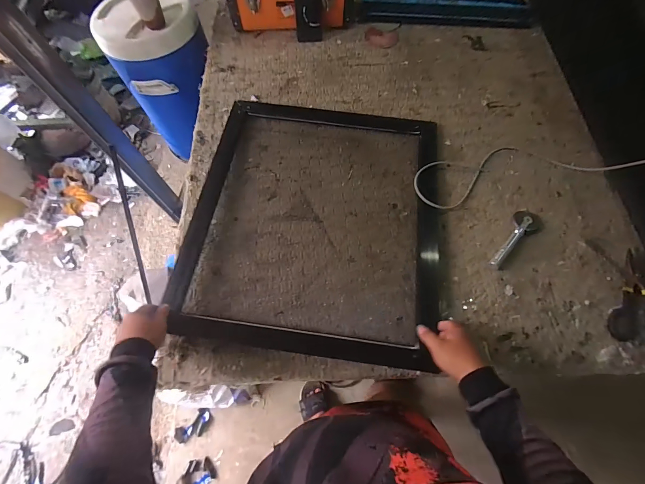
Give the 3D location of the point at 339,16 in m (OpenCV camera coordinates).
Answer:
(0.049, -0.642, 0.875)

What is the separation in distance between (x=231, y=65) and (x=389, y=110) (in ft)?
1.526

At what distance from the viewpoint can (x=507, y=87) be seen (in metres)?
0.821

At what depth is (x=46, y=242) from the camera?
1.778 m

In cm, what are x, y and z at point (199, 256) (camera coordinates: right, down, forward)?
(-26.3, 3.0, 65.6)

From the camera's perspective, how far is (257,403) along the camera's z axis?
1278 millimetres

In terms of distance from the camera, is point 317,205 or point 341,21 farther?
point 341,21

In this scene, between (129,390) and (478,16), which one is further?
(478,16)

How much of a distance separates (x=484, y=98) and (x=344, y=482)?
2.979 ft

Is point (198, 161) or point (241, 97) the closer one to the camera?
point (198, 161)

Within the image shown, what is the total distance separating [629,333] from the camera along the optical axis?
594mm

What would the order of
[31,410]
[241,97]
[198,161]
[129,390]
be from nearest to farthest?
1. [129,390]
2. [198,161]
3. [241,97]
4. [31,410]

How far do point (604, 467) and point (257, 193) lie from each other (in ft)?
5.738

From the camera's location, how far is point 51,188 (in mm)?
1785

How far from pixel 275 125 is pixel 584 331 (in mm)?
812

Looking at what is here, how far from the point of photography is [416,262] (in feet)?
2.140

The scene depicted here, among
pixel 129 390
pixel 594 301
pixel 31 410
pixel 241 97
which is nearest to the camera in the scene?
pixel 129 390

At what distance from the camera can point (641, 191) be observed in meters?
0.698

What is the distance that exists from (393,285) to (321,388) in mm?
843

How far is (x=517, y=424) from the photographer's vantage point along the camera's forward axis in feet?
1.288

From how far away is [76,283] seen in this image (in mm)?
1661

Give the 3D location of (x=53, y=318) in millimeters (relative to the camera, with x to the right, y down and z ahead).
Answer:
(-1390, 397, 1587)

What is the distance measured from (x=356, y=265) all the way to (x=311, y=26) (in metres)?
0.707
